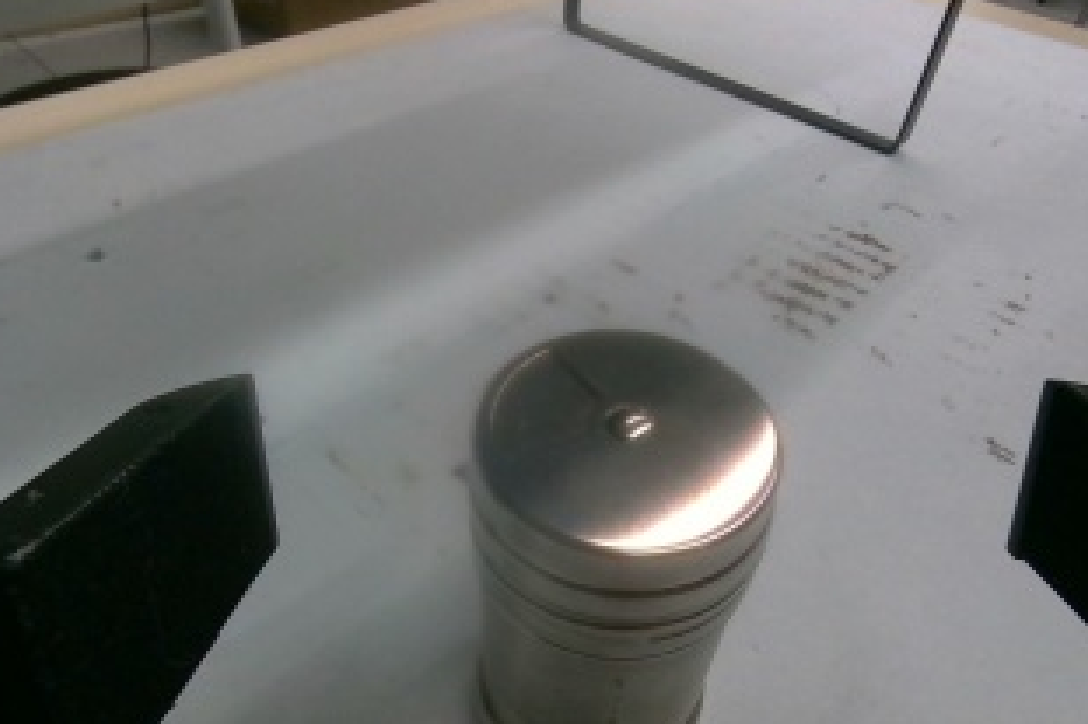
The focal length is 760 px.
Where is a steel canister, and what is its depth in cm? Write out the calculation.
Location: (627, 438)
Edges: (481, 561), (757, 561)
Apparent size = 757 - 481 = 276 px
Physical size ~ 3.5 cm
Depth = focal length * physical size / apparent size = 760 * 3.5 / 276 = 9.6 cm
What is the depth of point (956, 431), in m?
0.21
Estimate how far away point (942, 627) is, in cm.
16.8
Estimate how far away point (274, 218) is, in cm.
27.2
